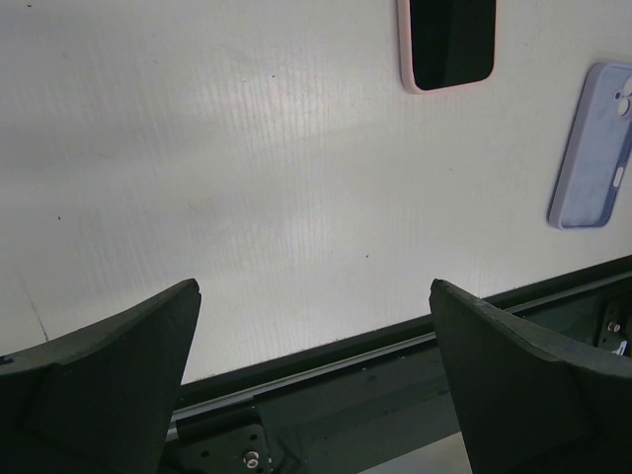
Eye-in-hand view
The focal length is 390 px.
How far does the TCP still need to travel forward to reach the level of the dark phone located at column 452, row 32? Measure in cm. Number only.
19.5
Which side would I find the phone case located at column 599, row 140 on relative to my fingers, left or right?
right
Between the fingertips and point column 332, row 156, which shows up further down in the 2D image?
the fingertips
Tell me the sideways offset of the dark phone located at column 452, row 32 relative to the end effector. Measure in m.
right by 0.093
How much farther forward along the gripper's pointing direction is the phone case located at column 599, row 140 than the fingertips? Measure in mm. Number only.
223
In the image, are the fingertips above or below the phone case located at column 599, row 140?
below
